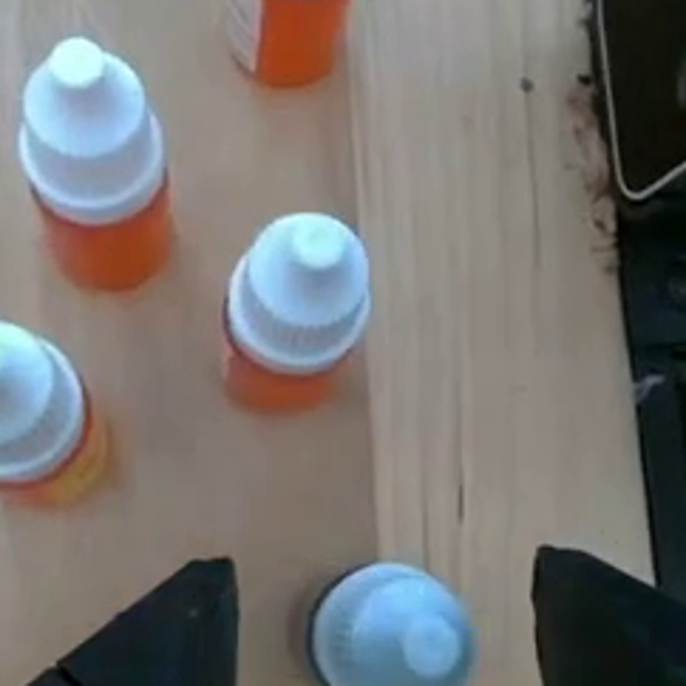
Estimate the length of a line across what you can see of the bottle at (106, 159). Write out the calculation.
Actual size ≈ 1.6 cm
Edge pixels: (31, 185), (163, 141)
Size in the image = √((163 - 31)² + (185 - 141)²) = 139 px
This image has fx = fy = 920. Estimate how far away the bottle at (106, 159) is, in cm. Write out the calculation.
Depth = focal length × actual size / size in the image = 920 × 1.6 / 139 = 10.6 cm
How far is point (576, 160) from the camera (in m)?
0.152
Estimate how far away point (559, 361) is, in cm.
14.5
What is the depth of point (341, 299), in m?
0.101
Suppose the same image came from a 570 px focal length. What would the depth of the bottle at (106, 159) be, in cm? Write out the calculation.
Depth = focal length × actual size / size in the image = 570 × 1.6 / 139 = 6.6 cm
